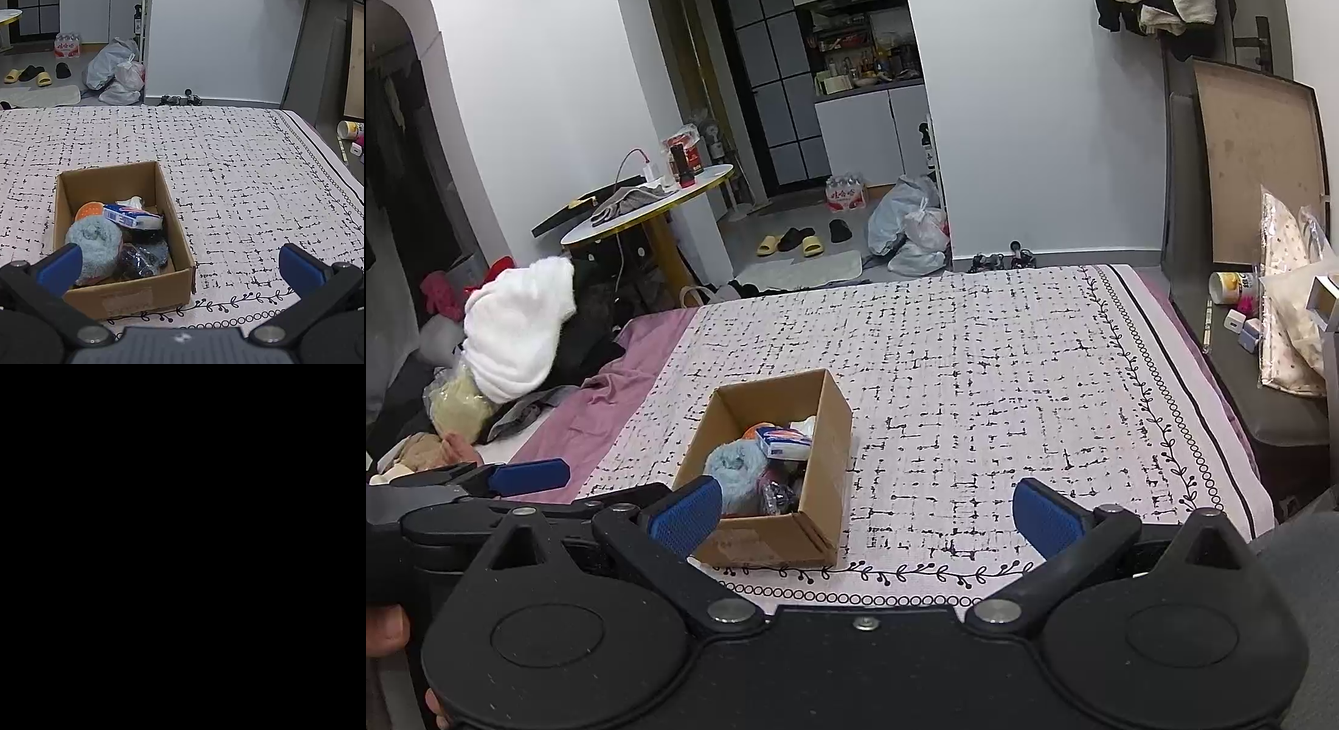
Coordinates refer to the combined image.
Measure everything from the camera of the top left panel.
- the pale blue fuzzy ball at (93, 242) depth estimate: 14.5 inches
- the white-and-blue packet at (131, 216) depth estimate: 14.8 inches
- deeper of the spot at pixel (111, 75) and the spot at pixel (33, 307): the spot at pixel (111, 75)
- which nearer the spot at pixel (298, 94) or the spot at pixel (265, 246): the spot at pixel (265, 246)
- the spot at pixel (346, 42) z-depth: 31.8 inches
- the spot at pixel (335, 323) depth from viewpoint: 2.3 inches
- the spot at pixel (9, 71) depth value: 84.1 inches
